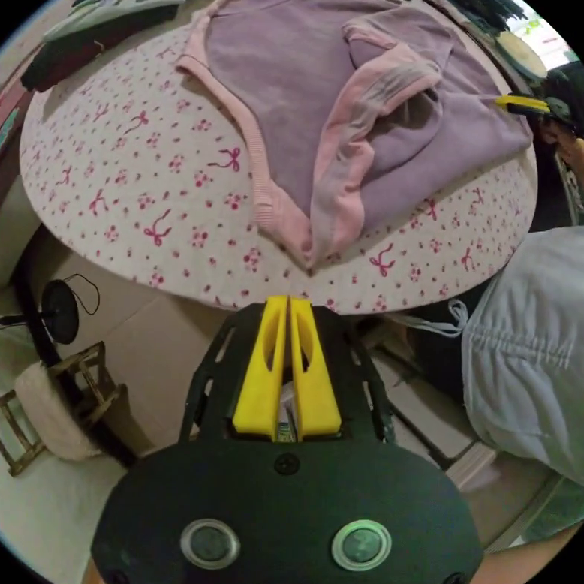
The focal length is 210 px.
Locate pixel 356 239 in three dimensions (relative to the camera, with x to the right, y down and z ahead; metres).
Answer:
(0.057, -0.047, 0.179)

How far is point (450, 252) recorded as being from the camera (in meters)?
0.206

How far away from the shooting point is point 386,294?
0.198 meters

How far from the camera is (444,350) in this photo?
0.289 meters

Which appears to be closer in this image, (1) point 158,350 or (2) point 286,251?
(2) point 286,251

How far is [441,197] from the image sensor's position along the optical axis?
19.8 cm

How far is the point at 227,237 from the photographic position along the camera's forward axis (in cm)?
17.3

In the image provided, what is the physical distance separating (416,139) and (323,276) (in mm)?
178

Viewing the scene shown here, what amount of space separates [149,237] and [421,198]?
0.264 m

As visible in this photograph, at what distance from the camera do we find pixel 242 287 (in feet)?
0.586

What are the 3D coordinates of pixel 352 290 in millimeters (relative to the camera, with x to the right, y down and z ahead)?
(56, -2, 192)

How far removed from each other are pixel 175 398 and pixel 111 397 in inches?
14.74

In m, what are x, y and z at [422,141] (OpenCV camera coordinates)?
(0.140, -0.161, 0.165)

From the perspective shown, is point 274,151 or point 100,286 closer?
point 274,151

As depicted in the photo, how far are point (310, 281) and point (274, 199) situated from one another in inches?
3.11

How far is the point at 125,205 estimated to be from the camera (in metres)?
0.155

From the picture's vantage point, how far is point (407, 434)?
1.148 ft

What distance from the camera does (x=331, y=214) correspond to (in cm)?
16.2

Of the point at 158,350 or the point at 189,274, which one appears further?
the point at 158,350

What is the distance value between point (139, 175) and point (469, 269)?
38.8 centimetres

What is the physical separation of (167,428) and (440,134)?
1.564 meters
